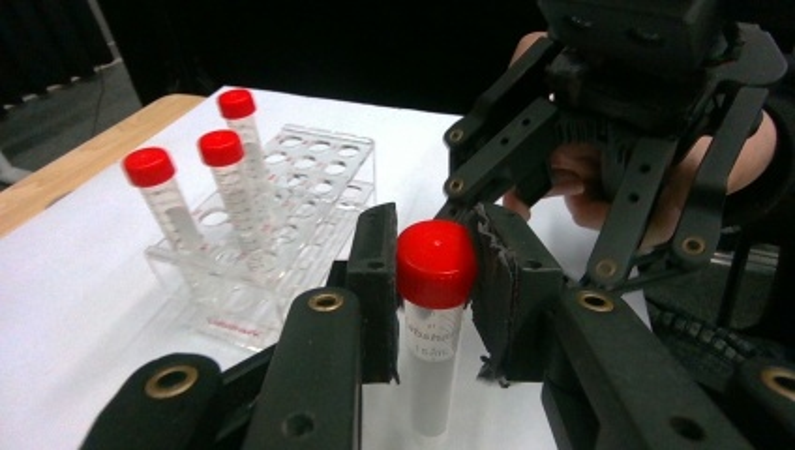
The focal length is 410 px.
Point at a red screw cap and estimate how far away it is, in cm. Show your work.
Location: (220, 143)
Endpoints: (199, 148), (240, 148)
Size in pixels = 240 − 199 = 41 px
Actual size ≈ 1.9 cm
Depth = focal length × actual size / size in pixels = 410 × 1.9 / 41 = 19.0 cm
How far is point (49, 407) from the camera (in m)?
0.227
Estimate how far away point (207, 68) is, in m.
1.384
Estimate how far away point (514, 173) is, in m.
0.161
